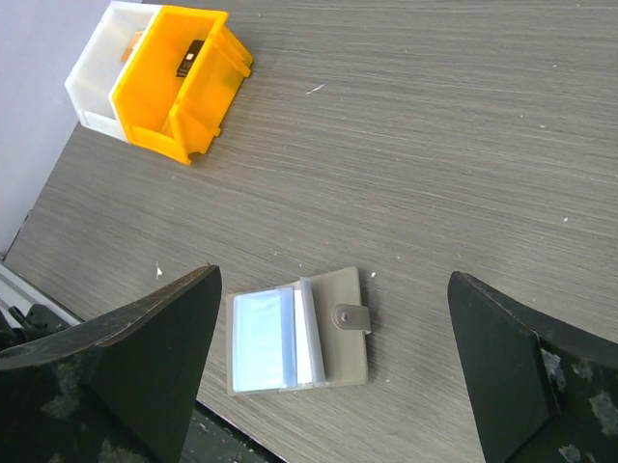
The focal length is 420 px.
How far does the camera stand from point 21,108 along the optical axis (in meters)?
0.690

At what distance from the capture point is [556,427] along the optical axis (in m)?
0.074

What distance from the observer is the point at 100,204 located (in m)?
0.620

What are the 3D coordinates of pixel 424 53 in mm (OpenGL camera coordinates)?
(126, 194, -445)

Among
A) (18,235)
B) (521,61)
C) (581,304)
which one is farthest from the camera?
(18,235)

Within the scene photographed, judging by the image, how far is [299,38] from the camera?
53.9 centimetres

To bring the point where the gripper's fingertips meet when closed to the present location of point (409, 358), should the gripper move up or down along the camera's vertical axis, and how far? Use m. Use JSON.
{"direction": "down", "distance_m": 0.094}

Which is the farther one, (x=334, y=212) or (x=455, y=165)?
(x=334, y=212)

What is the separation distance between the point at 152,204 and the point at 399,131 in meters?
0.340

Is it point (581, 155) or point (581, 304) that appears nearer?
point (581, 304)

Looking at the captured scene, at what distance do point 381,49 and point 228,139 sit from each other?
0.218m

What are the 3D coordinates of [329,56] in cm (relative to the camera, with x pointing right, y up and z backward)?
(2.6, 21.3, -50.5)

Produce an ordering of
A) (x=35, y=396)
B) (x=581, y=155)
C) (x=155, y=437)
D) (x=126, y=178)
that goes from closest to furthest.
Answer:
(x=35, y=396), (x=155, y=437), (x=581, y=155), (x=126, y=178)

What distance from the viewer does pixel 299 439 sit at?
38.4 centimetres

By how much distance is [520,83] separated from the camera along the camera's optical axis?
386mm

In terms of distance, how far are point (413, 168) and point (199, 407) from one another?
0.333 m

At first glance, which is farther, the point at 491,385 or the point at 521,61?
the point at 521,61

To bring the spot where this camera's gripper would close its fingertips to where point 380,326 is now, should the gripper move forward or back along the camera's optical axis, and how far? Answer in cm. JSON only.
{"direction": "forward", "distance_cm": 23.0}

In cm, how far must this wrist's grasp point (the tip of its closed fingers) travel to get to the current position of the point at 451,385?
24.5

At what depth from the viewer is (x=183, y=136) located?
0.507 m

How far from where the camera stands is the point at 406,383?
1.164 ft

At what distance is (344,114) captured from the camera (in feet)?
1.544

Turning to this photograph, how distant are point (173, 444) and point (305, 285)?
0.885 feet

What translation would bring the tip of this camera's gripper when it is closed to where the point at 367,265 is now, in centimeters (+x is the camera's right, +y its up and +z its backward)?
(5.0, -1.6, -25.4)

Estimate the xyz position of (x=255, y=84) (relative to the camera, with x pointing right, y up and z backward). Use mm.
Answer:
(-69, 192, -549)

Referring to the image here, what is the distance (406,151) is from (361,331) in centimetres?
18.6

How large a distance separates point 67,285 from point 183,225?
0.688 feet
